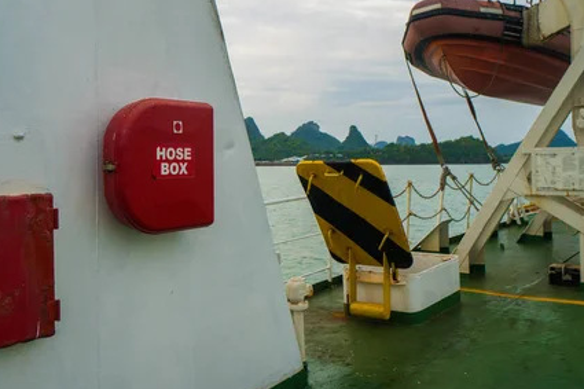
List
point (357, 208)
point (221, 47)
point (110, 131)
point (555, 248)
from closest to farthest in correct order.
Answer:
point (110, 131), point (221, 47), point (357, 208), point (555, 248)

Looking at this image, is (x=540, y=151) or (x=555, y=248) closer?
(x=540, y=151)

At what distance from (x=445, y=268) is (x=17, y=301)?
12.9ft

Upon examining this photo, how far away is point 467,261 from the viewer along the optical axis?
6.49 m

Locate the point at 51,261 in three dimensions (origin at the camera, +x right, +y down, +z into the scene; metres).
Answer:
(-0.74, 0.21, 1.80)

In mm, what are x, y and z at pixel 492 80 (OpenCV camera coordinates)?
(2879, -1648, 8785)

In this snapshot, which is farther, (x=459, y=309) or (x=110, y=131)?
(x=459, y=309)

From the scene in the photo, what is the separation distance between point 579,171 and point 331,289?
8.22ft

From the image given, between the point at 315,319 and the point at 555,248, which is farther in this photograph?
the point at 555,248

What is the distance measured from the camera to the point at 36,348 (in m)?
1.84

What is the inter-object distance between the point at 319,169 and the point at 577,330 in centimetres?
217

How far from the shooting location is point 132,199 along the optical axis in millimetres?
1973

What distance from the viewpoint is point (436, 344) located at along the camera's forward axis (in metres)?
4.11

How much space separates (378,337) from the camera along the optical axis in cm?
425

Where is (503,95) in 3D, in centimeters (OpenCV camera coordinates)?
(343, -162, 995)

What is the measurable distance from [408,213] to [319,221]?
7.23 ft

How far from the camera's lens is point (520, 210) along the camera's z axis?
11002 millimetres

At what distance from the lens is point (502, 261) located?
7.20 m

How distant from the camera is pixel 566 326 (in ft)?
15.0

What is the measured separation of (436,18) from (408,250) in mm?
4630

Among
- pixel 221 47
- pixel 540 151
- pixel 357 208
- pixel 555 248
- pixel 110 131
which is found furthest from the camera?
pixel 555 248

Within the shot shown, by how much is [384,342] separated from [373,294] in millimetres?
680

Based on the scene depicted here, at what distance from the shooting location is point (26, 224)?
1731 millimetres
